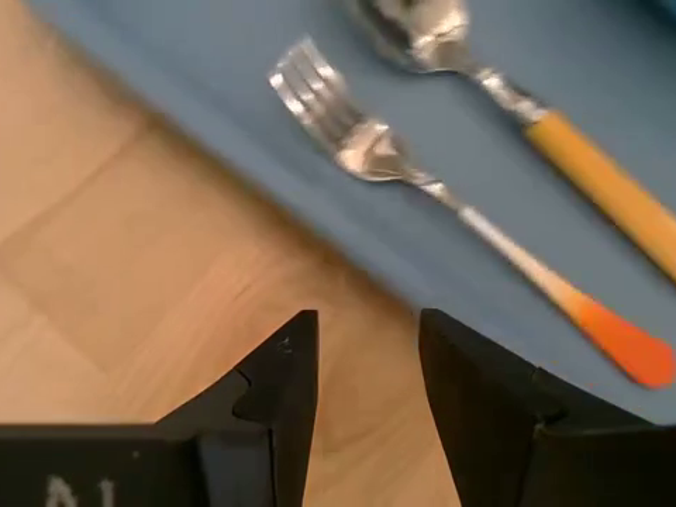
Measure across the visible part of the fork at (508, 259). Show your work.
True span ≈ 17.7 cm
Endpoints: (278, 63), (658, 387)
Apparent span = √((658 − 278)² + (387 − 63)²) = 499 px
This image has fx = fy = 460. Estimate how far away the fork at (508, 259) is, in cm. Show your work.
Depth = focal length × true span ÷ apparent span = 460 × 17.7 ÷ 499 = 16.3 cm
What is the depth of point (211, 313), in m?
0.15
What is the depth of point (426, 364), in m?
0.10
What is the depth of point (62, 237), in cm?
14.4
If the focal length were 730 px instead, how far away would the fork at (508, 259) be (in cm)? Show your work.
Depth = focal length × true span ÷ apparent span = 730 × 17.7 ÷ 499 = 25.9 cm
